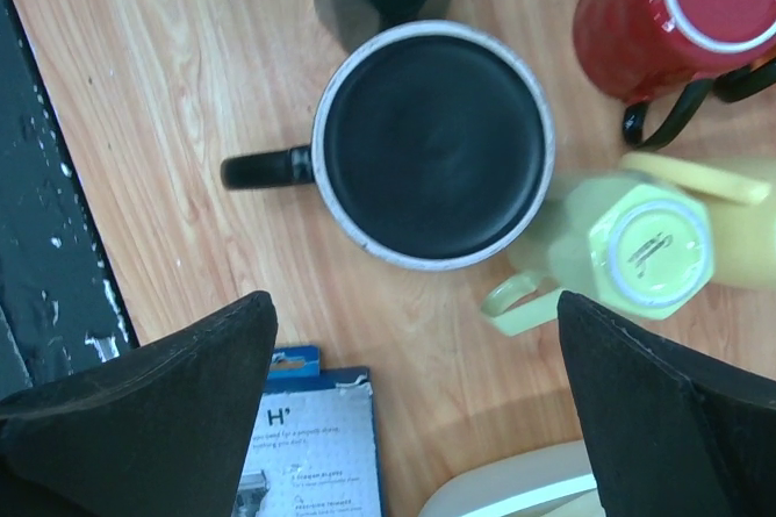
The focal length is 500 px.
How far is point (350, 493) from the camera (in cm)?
30.4
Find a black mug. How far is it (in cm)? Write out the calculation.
Pixel: (426, 159)
Edges: (333, 75), (486, 257)
Apparent size = √((486 − 333)² + (257 − 75)²) = 238 px
Actual size ≈ 9.7 cm
Depth = focal length × actual size / apparent size = 500 × 9.7 / 238 = 20.4 cm
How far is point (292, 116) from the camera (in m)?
0.305
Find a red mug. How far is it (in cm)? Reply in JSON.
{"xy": [673, 26], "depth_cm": 23.6}
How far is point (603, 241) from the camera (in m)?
0.220
